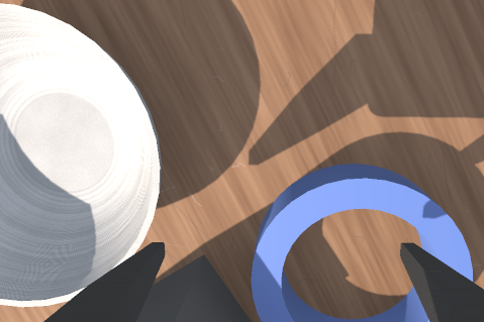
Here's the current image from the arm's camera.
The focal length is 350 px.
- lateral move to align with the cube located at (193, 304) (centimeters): 4 to the left
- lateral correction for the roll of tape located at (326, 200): right
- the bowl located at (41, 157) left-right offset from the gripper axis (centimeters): 13 to the left
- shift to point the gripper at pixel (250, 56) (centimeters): 2 to the left and 8 up
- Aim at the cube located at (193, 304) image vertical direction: down
